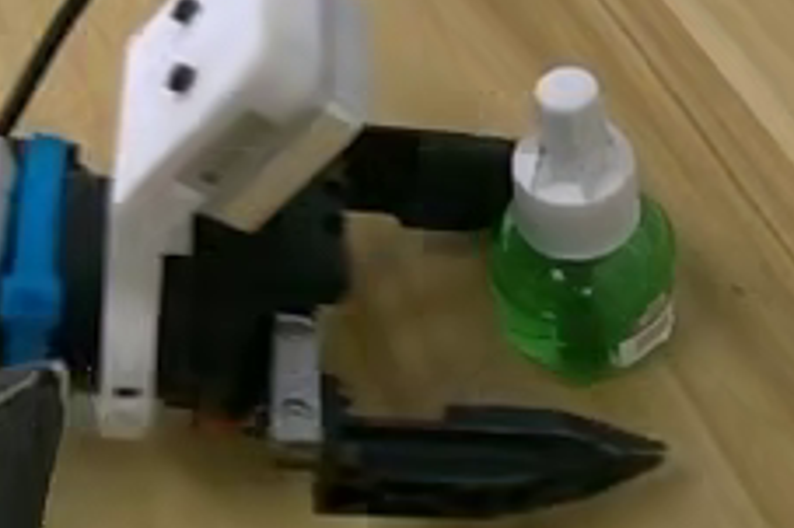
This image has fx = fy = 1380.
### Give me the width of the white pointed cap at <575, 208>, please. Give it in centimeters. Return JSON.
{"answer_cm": 2.5}

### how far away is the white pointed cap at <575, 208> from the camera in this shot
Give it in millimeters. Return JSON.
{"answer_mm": 286}

